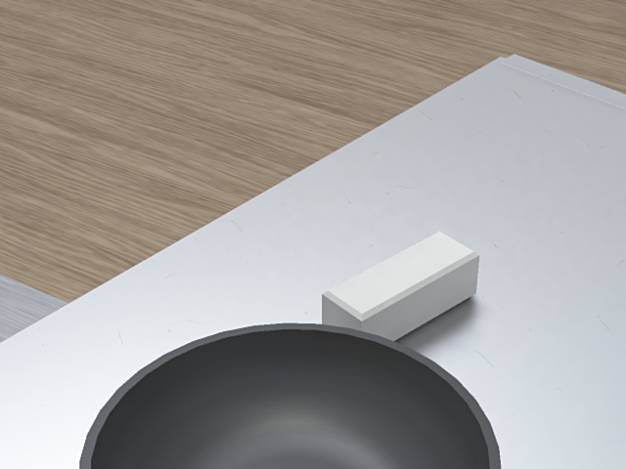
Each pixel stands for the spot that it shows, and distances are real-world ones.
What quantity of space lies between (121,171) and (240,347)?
2222 mm

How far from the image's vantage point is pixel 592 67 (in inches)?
115.34

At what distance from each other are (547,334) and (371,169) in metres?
0.12

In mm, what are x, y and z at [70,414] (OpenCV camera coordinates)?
(-74, 55, 383)

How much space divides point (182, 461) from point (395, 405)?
64mm

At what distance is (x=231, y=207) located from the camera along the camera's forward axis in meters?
2.45

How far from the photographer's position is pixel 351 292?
402 millimetres

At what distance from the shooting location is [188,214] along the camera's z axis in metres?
2.43

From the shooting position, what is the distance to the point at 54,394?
39.1 centimetres

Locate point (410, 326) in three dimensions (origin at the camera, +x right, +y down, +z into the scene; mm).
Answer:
(32, 30, 412)

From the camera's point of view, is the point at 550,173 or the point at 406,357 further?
the point at 550,173

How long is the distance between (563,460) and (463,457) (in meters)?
0.04

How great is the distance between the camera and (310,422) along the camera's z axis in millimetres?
371

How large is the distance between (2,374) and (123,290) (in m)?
0.06

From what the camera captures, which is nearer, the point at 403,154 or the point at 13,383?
the point at 13,383

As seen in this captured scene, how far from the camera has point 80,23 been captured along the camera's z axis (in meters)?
3.14

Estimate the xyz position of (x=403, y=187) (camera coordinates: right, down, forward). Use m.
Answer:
(0.035, -0.018, 0.489)

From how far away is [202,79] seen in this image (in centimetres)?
288.8

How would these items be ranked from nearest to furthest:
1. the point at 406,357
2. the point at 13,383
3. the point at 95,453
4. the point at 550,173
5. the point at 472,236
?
the point at 95,453, the point at 406,357, the point at 13,383, the point at 472,236, the point at 550,173

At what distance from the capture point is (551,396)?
1.276 feet

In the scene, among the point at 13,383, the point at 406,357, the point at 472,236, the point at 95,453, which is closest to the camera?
the point at 95,453

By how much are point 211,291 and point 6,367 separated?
7.5 cm

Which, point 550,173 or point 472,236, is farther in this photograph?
point 550,173
